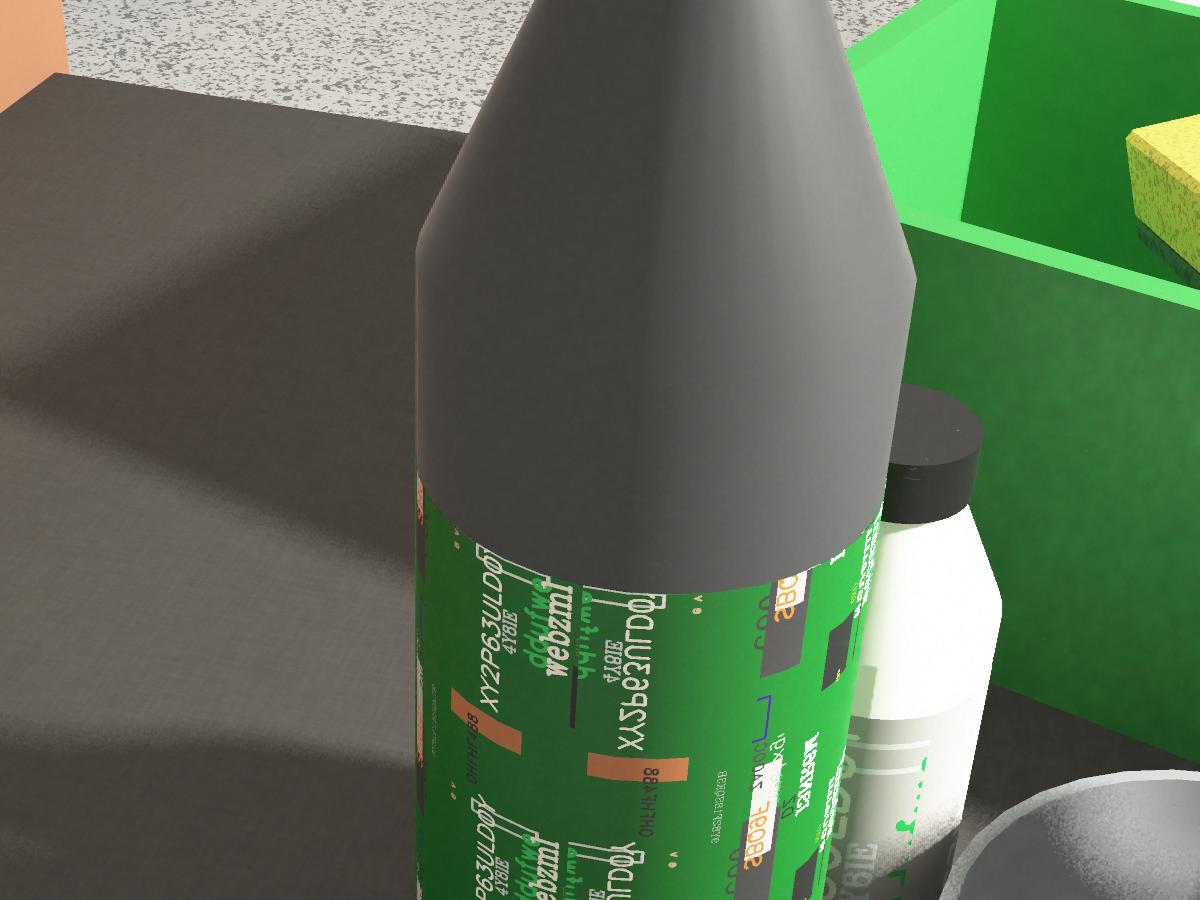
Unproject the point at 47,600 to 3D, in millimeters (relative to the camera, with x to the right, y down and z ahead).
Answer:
(-147, 40, 521)

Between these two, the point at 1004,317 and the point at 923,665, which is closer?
the point at 923,665

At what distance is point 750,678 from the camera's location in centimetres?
29.8

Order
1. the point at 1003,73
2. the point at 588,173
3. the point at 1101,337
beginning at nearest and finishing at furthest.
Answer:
the point at 588,173 < the point at 1101,337 < the point at 1003,73

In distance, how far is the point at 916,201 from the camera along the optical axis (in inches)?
24.70

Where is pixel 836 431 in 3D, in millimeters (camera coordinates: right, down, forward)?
(34, -3, 281)

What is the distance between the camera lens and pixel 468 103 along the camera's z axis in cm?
314.3

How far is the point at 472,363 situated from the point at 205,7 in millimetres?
3330

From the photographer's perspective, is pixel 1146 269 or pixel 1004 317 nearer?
pixel 1004 317

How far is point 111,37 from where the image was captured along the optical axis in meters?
3.306

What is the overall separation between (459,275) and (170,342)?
15.01 inches

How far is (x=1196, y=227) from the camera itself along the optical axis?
48.6 centimetres

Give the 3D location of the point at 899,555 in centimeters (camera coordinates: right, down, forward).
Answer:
(5.6, 2.0, 36.9)

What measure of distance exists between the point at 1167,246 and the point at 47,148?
1.453 ft

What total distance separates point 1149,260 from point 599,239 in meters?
0.421

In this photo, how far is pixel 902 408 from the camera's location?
0.376 meters

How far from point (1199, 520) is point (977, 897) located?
117 mm

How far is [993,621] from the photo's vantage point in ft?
1.255

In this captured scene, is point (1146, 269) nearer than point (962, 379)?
No

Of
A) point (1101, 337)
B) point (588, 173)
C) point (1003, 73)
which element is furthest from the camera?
point (1003, 73)

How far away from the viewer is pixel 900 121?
0.591 meters

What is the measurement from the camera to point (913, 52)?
1.908 feet

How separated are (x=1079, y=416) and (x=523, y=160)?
0.759ft
